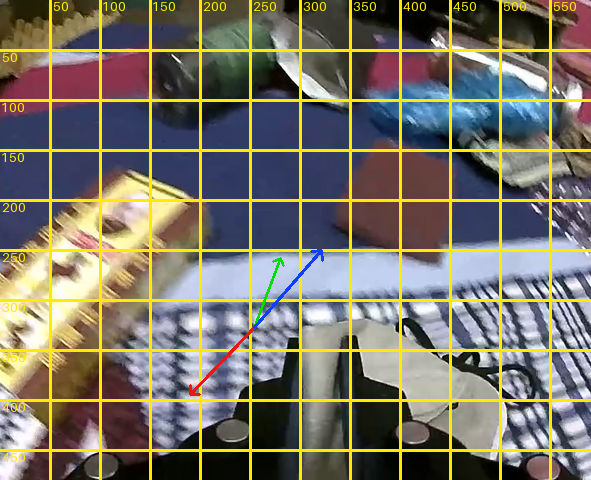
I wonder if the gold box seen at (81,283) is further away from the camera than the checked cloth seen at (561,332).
No.
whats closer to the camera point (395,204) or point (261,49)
Point (395,204).
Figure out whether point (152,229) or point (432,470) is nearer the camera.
Point (432,470).
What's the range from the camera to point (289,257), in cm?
20.0cm.
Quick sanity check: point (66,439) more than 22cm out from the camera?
No.
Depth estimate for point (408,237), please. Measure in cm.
20.5cm.
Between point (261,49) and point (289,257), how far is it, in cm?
18.2cm.
